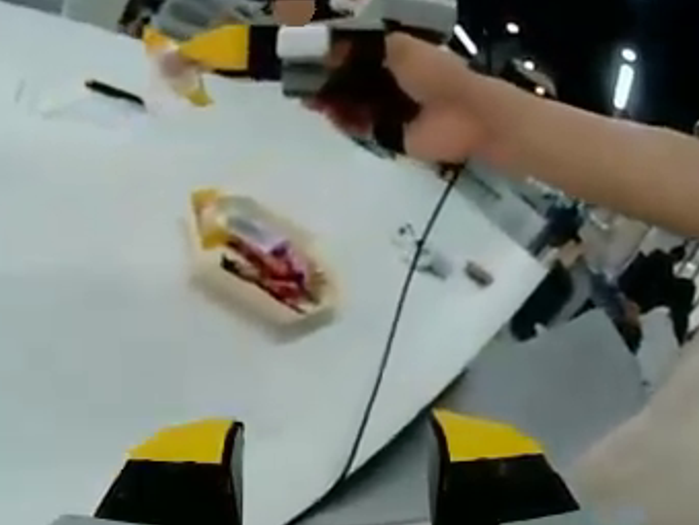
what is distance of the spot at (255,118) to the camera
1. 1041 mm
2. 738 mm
1
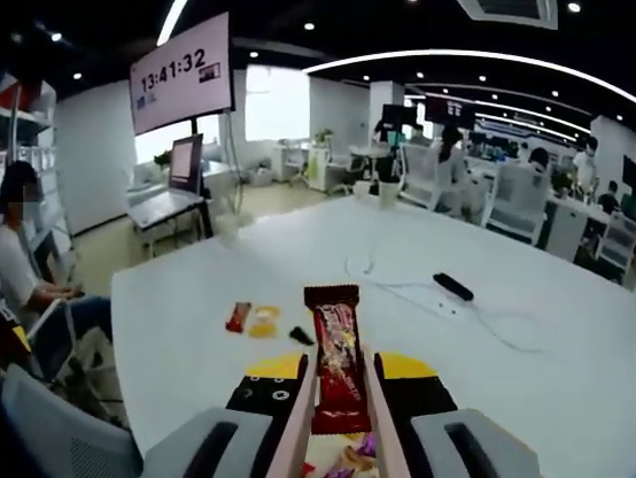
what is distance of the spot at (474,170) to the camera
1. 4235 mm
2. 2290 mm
2
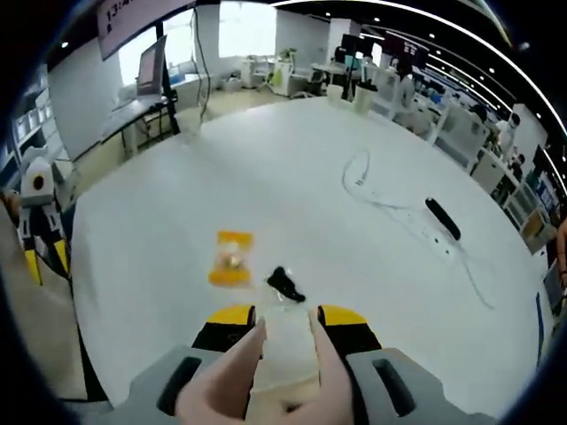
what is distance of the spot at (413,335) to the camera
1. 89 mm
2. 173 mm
2
